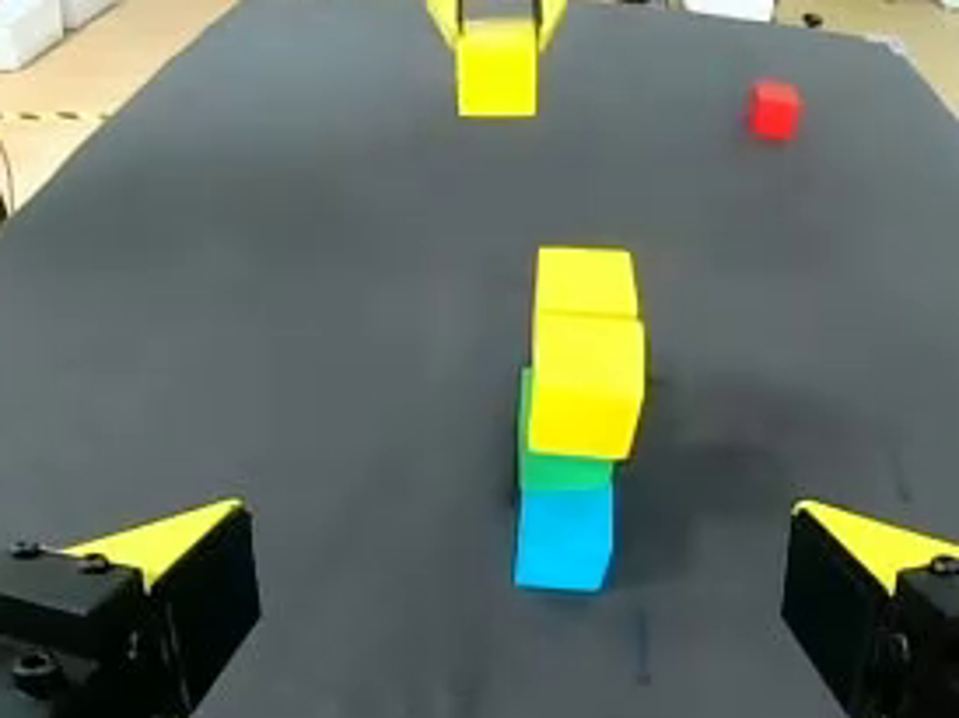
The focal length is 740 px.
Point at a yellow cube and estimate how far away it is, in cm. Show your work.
Pixel: (589, 359)
Edges: (581, 457), (593, 318)
Span in the image = sqrt((593 - 581)^2 + (457 - 318)^2) = 140 px
Real span: about 4.1 cm
Distance from the camera = focal length * real span / span in the image = 740 * 4.1 / 140 = 21.7 cm
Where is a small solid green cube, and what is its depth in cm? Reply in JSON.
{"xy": [537, 471], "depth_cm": 23.4}
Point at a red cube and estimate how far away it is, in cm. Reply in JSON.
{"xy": [778, 103], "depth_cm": 49.3}
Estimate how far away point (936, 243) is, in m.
0.420
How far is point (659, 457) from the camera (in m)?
0.288
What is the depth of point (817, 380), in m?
0.325
